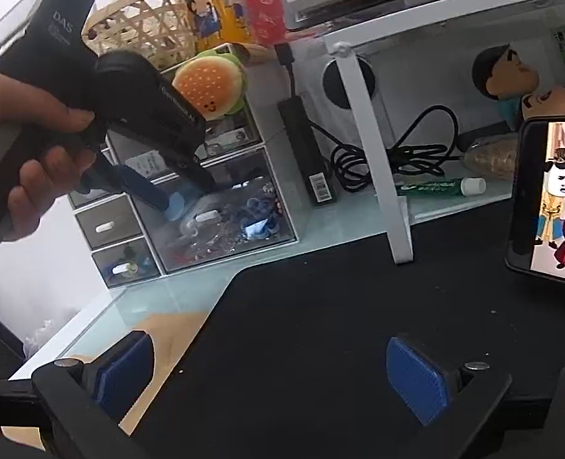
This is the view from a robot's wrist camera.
What is the depth value of the surface at (x=3, y=370) (meters)? Leave out the unit.
0.73
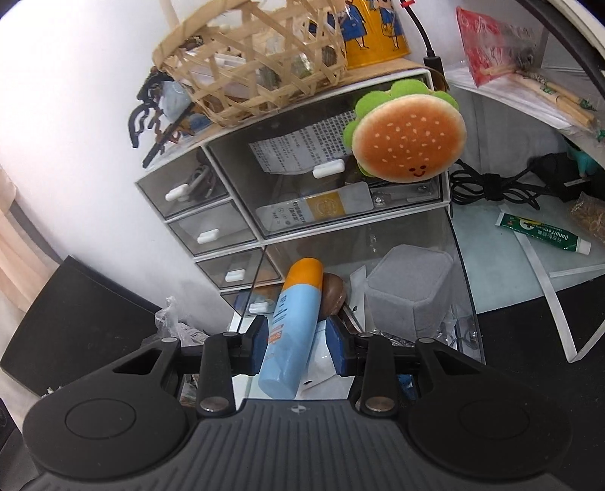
What is the depth value of the surface at (x=329, y=116) (meters)? Leave out the unit.
0.15
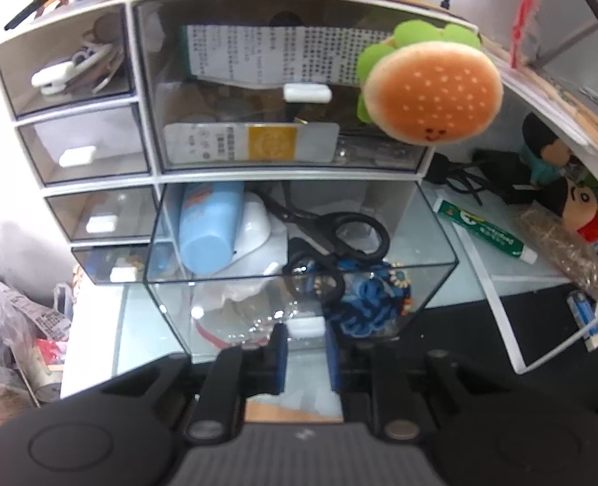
What is the depth value of the surface at (x=108, y=323) (meters)? Leave out the unit.
0.20
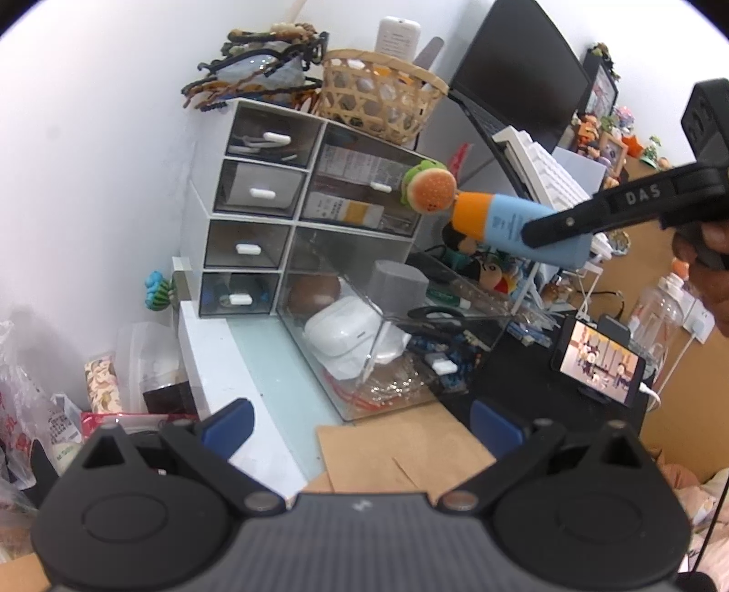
What is the depth value of the surface at (x=555, y=336) (meters)? Leave out the unit.
0.54
